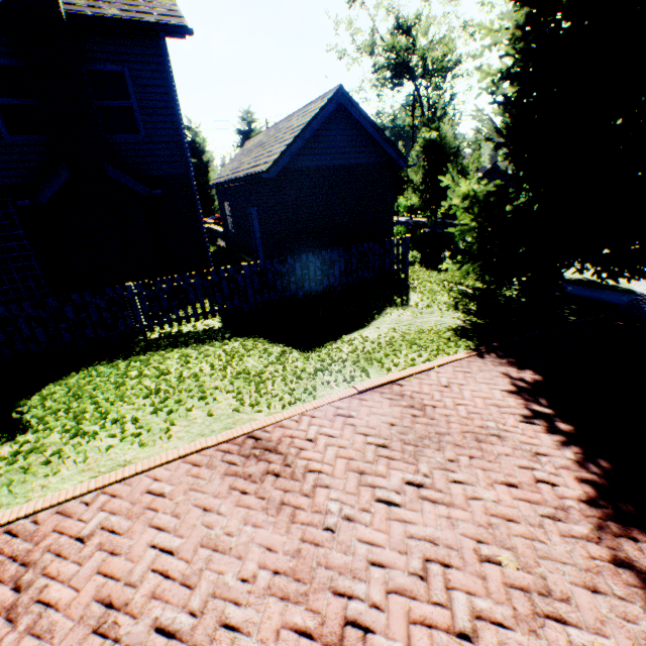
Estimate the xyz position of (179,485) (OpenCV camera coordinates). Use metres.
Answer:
(-1.72, 1.94, 3.86)

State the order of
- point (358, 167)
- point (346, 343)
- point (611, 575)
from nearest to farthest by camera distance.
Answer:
point (611, 575) → point (346, 343) → point (358, 167)

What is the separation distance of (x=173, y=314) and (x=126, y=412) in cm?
430

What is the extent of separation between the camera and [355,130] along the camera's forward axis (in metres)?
11.6

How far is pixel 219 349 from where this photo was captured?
277 inches

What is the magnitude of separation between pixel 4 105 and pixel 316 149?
324 inches

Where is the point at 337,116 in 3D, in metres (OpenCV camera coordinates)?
(0.50, -7.10, 11.12)

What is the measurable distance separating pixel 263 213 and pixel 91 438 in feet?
31.2

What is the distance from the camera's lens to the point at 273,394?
561 cm

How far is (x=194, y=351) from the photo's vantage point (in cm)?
707

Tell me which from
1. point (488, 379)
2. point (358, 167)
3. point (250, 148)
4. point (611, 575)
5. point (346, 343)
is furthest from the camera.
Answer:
point (250, 148)

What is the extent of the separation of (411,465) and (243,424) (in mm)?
2455

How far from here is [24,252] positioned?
8.53 meters

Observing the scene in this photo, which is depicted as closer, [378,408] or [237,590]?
[237,590]

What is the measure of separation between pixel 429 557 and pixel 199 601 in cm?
205

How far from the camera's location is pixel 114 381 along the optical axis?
5.96 meters

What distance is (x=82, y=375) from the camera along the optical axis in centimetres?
613

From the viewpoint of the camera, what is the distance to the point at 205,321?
866 cm

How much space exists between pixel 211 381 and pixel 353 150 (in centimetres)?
992

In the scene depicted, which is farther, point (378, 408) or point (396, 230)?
point (396, 230)

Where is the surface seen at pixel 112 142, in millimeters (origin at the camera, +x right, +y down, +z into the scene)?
(-5635, -4824, 8648)

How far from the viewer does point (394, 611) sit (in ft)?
8.57

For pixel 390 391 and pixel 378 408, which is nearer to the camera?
pixel 378 408
